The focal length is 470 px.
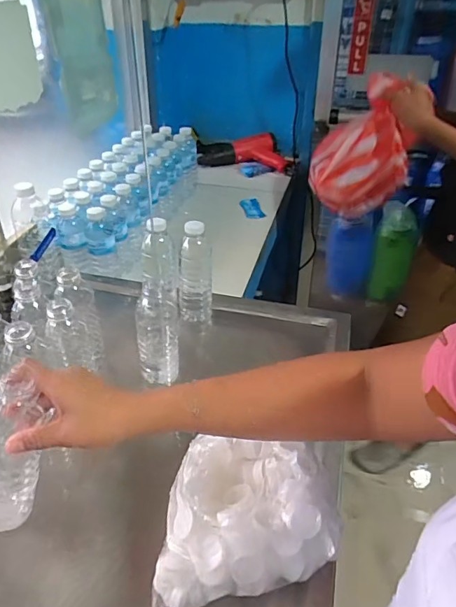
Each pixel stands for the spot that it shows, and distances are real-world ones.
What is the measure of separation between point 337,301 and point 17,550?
204.9 centimetres

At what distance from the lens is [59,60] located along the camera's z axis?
95.7 cm

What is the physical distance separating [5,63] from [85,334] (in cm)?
65.8

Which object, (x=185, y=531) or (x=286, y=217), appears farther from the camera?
(x=286, y=217)

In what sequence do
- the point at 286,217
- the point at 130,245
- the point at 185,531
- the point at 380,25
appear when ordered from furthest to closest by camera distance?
the point at 380,25 > the point at 286,217 > the point at 130,245 > the point at 185,531

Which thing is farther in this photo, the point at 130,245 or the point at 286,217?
the point at 286,217

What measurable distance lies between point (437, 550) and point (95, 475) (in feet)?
1.433

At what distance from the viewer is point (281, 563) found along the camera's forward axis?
0.451 m

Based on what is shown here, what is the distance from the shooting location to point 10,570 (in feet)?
1.839

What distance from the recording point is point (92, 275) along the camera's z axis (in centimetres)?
90.9

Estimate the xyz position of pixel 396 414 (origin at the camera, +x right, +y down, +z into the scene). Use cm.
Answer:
(14.7, 9.7, 41.6)

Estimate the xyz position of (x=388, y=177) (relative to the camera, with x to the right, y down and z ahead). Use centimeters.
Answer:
(38.9, -30.6, 114.2)

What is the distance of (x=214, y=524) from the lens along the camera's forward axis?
1.454 feet

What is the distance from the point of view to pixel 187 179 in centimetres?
125.7

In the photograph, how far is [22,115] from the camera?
2.910 feet

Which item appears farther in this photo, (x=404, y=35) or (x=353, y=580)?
(x=404, y=35)

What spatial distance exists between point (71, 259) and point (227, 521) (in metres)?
0.624

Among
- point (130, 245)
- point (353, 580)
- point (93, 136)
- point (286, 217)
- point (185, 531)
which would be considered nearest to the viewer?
point (185, 531)

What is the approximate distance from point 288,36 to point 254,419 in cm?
124.1

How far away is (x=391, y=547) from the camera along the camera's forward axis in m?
1.327

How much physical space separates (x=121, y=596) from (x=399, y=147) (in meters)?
1.039

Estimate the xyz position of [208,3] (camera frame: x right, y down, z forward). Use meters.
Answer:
(-0.058, -0.889, 1.360)

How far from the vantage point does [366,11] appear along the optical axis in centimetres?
124.2
